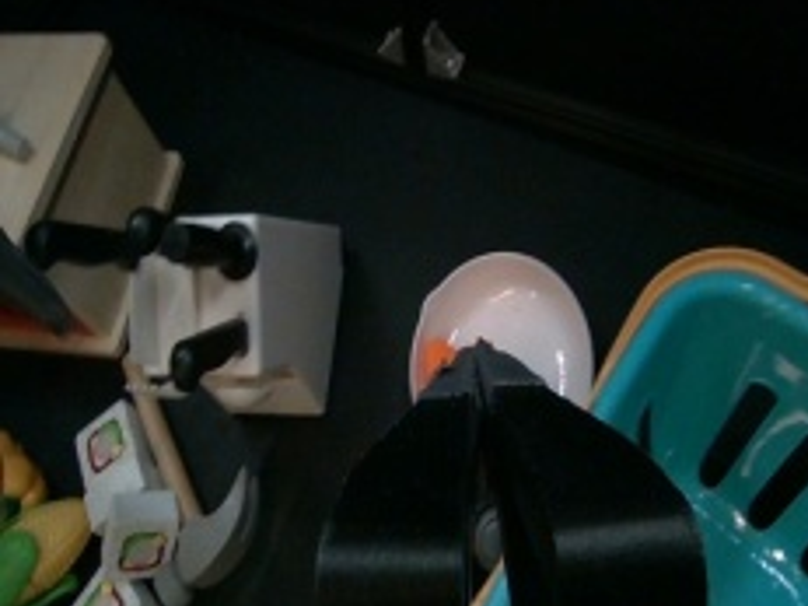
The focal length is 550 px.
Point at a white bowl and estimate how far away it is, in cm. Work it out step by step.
Location: (498, 320)
Opposite edges: (418, 326), (589, 330)
Size in pixels = √((589 - 418)² + (330 - 326)²) = 171 px
True size ≈ 11.2 cm
Distance from the camera = focal length × true size / size in pixels = 550 × 11.2 / 171 = 36.0 cm
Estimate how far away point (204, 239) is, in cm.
25.1
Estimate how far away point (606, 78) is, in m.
0.419
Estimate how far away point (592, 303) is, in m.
0.396
